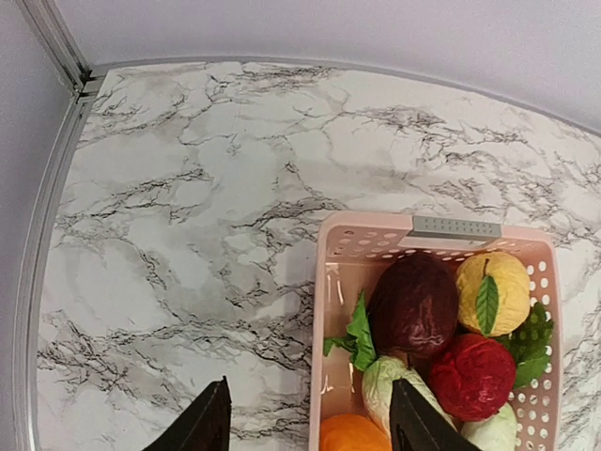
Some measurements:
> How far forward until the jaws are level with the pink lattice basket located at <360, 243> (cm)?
14.8 cm or so.
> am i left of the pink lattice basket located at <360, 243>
Yes.
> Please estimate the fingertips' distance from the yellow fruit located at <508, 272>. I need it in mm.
The yellow fruit located at <508, 272> is 200 mm away.
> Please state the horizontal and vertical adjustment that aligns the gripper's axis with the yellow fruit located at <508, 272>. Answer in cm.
To center the yellow fruit located at <508, 272> on the tool axis, the gripper moves 15.8 cm right and 3.1 cm down.
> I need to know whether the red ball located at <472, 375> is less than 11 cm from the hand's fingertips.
No.
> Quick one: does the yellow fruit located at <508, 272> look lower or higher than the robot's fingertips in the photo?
In the photo, the yellow fruit located at <508, 272> appears higher than the robot's fingertips.
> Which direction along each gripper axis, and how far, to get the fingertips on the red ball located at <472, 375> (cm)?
In the gripper's frame, the offset from the fingertips to the red ball located at <472, 375> is 12.0 cm right, 8.9 cm down and 7.1 cm forward.
